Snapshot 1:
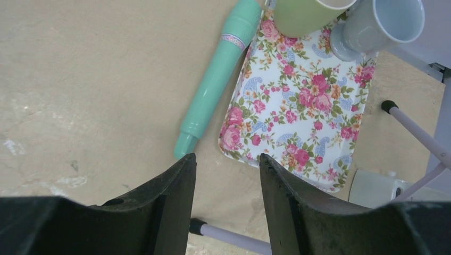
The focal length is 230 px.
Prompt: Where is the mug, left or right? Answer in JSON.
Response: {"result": "right"}

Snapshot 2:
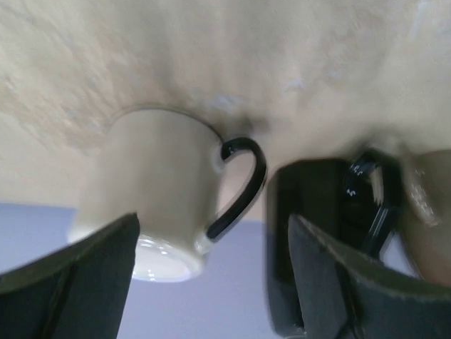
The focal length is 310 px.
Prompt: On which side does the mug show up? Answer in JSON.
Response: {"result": "left"}

